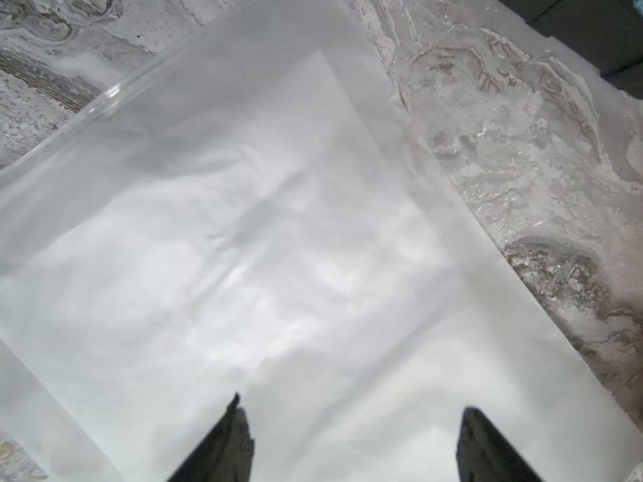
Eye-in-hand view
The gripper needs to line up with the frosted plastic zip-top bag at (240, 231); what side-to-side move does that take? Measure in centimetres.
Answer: left by 6.7
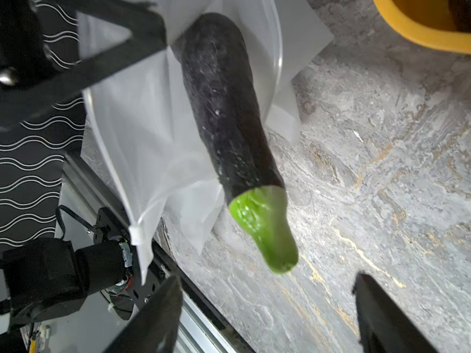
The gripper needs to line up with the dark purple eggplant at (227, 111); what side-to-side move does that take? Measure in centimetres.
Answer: left by 2.2
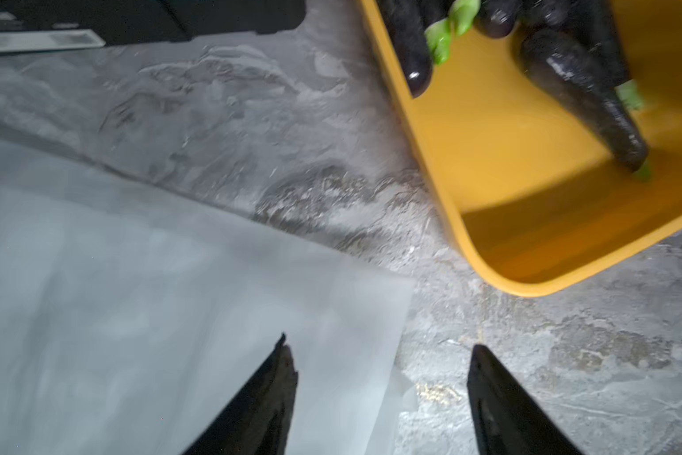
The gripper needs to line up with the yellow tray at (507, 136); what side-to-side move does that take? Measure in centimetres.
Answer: right by 11.6
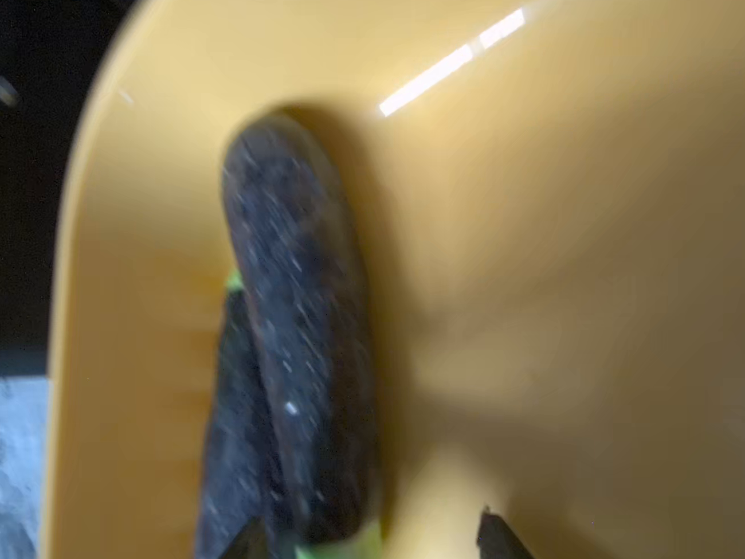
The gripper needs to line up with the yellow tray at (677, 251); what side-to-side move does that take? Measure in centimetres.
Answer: right by 6.7
